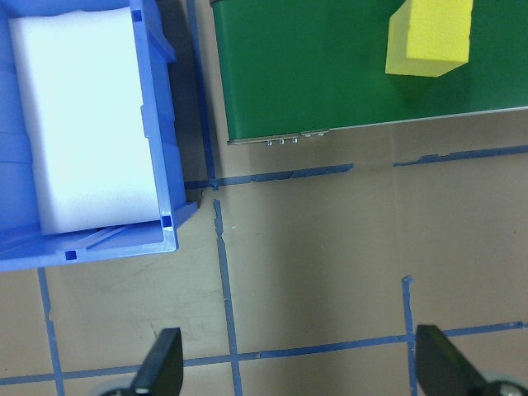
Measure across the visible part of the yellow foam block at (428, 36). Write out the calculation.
Actual size ≈ 7.9 cm
Edges: (388, 34), (468, 39)
Apparent size = √((468 - 388)² + (39 - 34)²) = 80 px
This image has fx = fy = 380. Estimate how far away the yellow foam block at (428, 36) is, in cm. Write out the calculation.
Distance = focal length × actual size / apparent size = 380 × 7.9 / 80 = 37.5 cm
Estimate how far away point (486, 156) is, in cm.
49.3
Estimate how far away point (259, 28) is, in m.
0.413
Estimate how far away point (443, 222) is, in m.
0.500
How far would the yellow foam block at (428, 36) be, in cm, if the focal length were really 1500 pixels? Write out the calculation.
Distance = focal length × actual size / apparent size = 1500 × 7.9 / 80 = 148.1 cm
